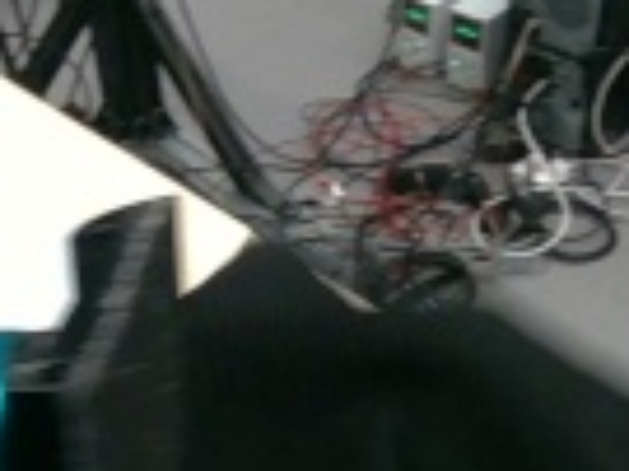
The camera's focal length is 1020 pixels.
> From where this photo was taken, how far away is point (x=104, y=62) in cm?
Approximately 162 cm
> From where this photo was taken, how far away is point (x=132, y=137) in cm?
Approximately 168 cm
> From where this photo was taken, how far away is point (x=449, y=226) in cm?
Approximately 156 cm
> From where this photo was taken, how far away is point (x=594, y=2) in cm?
Approximately 151 cm
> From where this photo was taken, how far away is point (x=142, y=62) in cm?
Approximately 162 cm
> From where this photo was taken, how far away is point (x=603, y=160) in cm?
Approximately 166 cm
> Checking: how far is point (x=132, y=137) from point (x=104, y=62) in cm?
Approximately 13 cm
